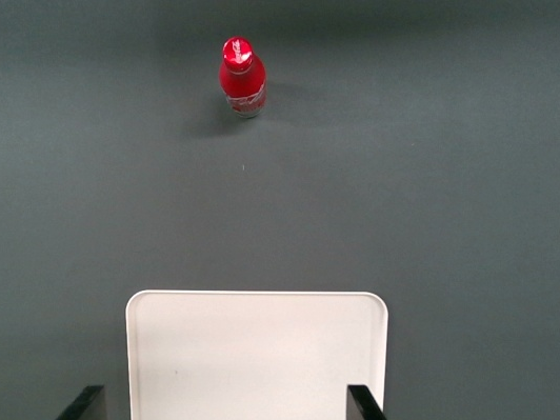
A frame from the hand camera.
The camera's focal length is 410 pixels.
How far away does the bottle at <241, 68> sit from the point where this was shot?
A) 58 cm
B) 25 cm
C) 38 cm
C
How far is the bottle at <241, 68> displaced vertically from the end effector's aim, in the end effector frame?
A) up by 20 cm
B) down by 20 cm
A
